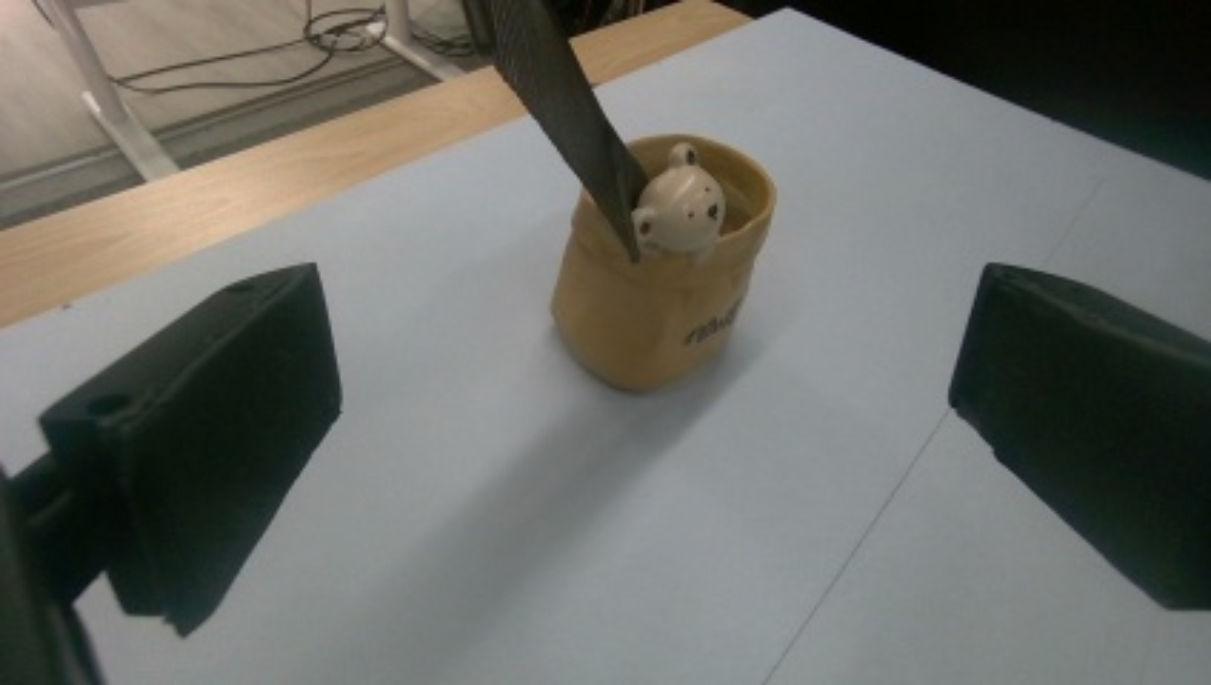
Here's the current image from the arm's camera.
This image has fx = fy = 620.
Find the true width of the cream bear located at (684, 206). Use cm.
Approx. 2.6 centimeters

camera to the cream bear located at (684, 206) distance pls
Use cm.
Approx. 19.0 centimeters

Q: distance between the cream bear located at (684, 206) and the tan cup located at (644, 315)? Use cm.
Approx. 5.1 centimeters

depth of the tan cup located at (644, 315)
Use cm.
Approx. 22.9 centimeters

